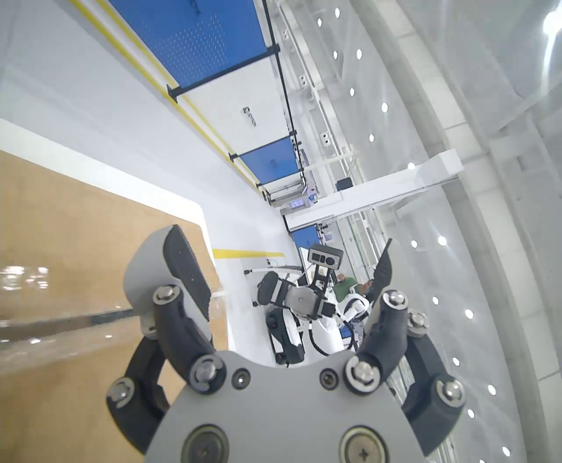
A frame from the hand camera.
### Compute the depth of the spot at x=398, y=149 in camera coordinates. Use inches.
243.9 in.

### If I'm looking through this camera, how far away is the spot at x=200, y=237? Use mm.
345 mm.

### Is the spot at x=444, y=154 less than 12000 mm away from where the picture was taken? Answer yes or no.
Yes.

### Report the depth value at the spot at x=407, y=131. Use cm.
578.1 cm.

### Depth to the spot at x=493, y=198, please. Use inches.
179.1 in.

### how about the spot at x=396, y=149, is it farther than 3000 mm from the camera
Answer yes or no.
Yes.

